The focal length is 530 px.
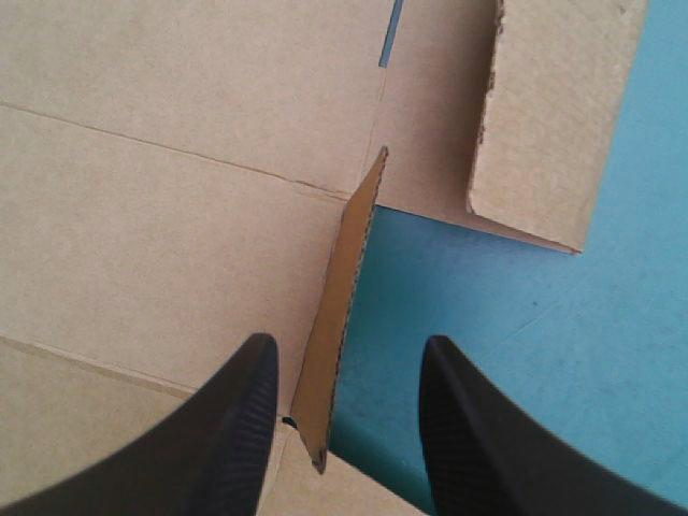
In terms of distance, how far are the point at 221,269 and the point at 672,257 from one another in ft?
0.645

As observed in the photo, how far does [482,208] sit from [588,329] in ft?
0.345

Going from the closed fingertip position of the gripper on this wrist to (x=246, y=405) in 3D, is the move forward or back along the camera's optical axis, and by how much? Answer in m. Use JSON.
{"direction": "back", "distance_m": 0.032}

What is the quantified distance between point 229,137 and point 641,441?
8.85 inches

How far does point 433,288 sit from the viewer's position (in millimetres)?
237

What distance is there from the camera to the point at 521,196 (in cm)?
17.9

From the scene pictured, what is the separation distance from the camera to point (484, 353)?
23.5cm

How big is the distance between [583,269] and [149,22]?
225mm

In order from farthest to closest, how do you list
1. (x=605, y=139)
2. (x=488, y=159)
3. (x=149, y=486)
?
(x=605, y=139)
(x=488, y=159)
(x=149, y=486)

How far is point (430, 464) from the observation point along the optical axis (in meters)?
0.109

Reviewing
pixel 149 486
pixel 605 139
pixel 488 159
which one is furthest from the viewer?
pixel 605 139

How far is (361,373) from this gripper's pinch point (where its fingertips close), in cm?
12.3

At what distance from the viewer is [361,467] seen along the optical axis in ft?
0.786

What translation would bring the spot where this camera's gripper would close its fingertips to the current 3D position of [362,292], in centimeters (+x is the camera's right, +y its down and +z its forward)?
(0.8, -0.5, 11.9)

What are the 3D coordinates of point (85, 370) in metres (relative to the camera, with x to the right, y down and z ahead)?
(-0.118, 0.063, 0.246)

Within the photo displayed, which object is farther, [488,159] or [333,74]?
[333,74]

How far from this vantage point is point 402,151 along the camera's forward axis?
0.782 feet

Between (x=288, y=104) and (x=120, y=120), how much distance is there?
0.261 ft

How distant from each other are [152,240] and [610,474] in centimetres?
21.9

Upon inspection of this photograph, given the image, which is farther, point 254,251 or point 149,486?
point 254,251

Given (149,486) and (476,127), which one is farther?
(476,127)

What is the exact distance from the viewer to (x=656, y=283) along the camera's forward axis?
0.750 feet

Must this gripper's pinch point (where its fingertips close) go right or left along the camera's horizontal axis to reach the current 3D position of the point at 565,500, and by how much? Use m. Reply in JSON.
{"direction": "right", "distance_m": 0.025}

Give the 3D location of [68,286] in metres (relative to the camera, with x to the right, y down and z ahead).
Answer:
(-0.129, 0.025, 0.251)

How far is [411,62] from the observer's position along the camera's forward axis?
0.781 ft

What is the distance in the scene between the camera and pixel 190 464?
70 mm

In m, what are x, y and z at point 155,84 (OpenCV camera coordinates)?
(-0.087, -0.069, 0.249)
